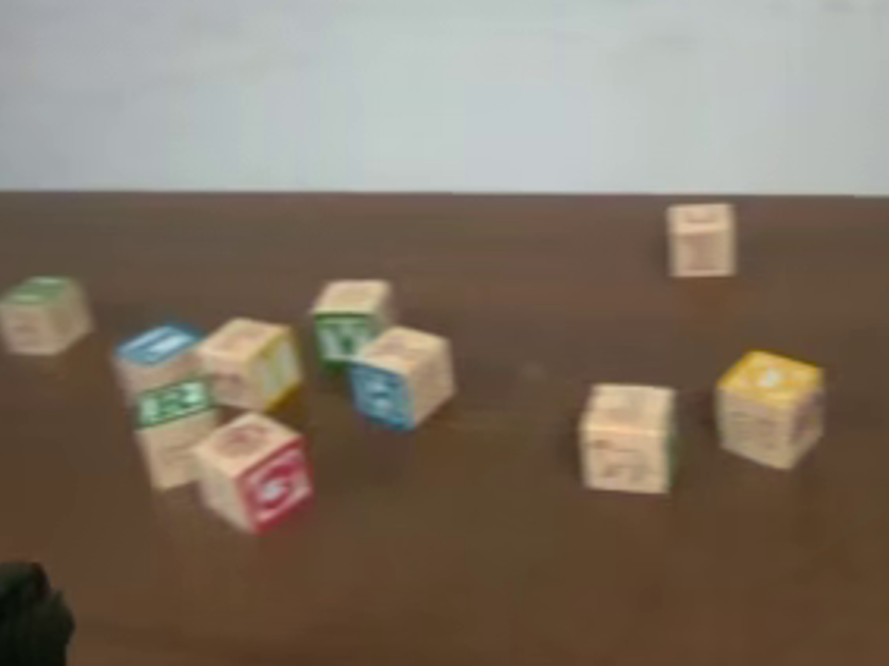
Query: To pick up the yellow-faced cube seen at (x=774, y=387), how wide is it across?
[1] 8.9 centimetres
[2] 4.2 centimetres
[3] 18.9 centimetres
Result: 2
